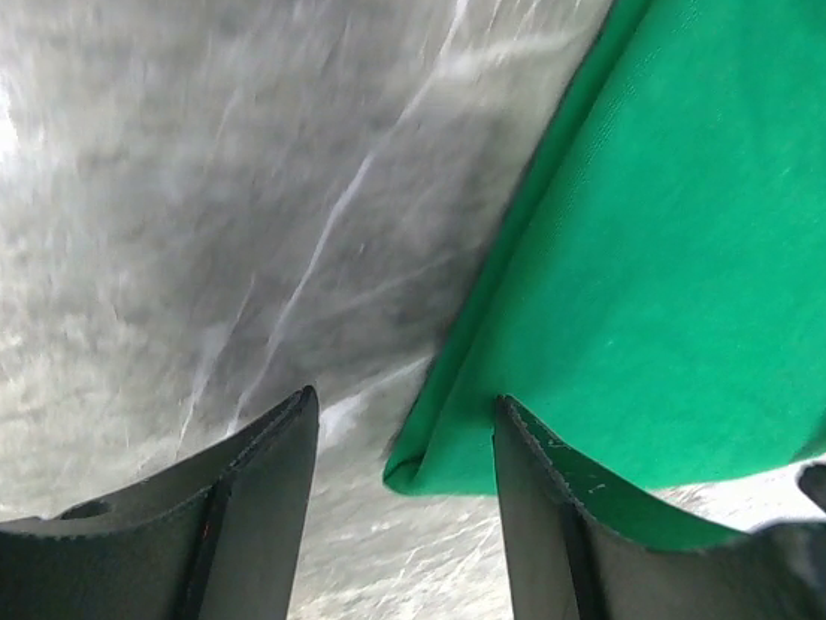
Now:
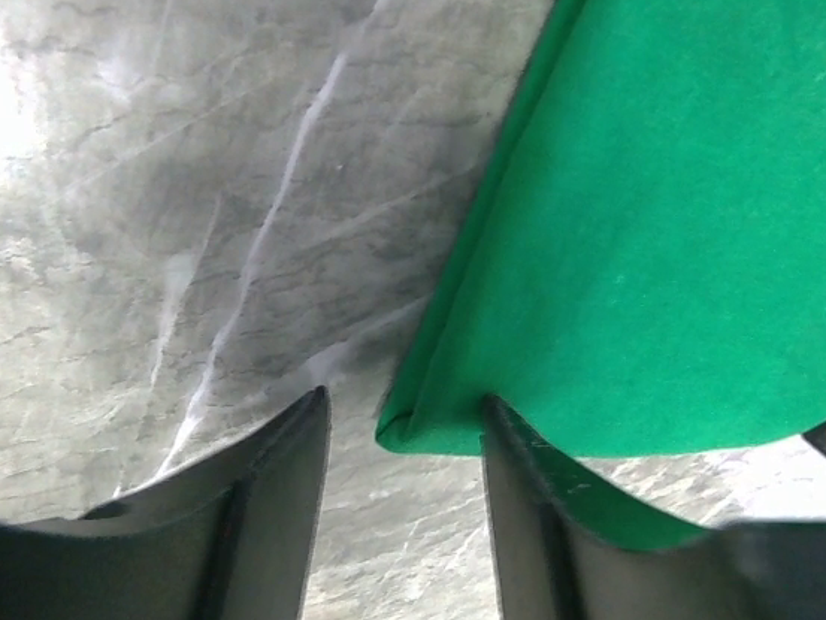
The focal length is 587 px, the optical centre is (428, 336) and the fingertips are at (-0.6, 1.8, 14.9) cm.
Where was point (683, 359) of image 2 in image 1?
[664, 407]
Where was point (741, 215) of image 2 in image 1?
[717, 285]
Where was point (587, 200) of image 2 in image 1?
[584, 278]
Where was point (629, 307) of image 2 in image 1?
[617, 365]
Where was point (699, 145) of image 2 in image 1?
[681, 231]
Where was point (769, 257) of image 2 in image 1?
[741, 318]
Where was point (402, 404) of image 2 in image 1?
[411, 447]
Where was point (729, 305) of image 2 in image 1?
[705, 360]
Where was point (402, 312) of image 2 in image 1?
[410, 368]
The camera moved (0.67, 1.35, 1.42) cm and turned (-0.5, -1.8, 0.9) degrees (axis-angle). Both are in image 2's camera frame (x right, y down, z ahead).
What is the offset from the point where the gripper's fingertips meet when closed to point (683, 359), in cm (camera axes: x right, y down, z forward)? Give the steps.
Match in image 1: (664, 407)
Lens distortion: small
Without the rotation = (664, 407) rotated by (0.5, 1.8, -0.9) degrees = (687, 399)
Disparity in y = 399 - 359 = 40 px
Pixels from centre = 399 - 336 = 63 px
Depth = (focal length * move down - pixels from centre * move ahead) / disparity = (587 * 1.35 - 63 * 1.42) / 40 = (792.45 - 89.46) / 40 = 702.99 / 40 = 17.6 cm
Right of the camera = (x - centre x) * depth / focal length = (683 - 428) * 17.6 / 587 = 7.6 cm
Down from the camera = (y - centre y) * depth / focal length = (359 - 336) * 17.6 / 587 = 0.7 cm
Offset = (right, down, depth) - fingertips = (7.6, 0.7, 17.6) - (-0.6, 1.8, 14.9) = (8.2, -1.1, 2.7) cm
Between the fingers? no
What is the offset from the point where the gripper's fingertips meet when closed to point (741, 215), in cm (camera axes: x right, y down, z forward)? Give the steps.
Match in image 1: (717, 285)
Lens distortion: small
Without the rotation = (717, 285) rotated by (0.5, 1.8, -0.9) degrees = (740, 274)
Disparity in y = 274 - 215 = 59 px
Pixels from centre = 274 - 336 = -62 px
Depth = (focal length * move down - pixels from centre * move ahead) / disparity = (587 * 1.35 - (-62) * 1.42) / 59 = (792.45 - (-88.04)) / 59 = 880.49 / 59 = 14.9 cm
Right of the camera = (x - centre x) * depth / focal length = (741 - 428) * 14.9 / 587 = 7.9 cm
Down from the camera = (y - centre y) * depth / focal length = (215 - 336) * 14.9 / 587 = -3.1 cm
Offset = (right, down, depth) - fingertips = (7.9, -3.1, 14.9) - (-0.6, 1.8, 14.9) = (8.5, -4.9, 0.0) cm
Between the fingers? no
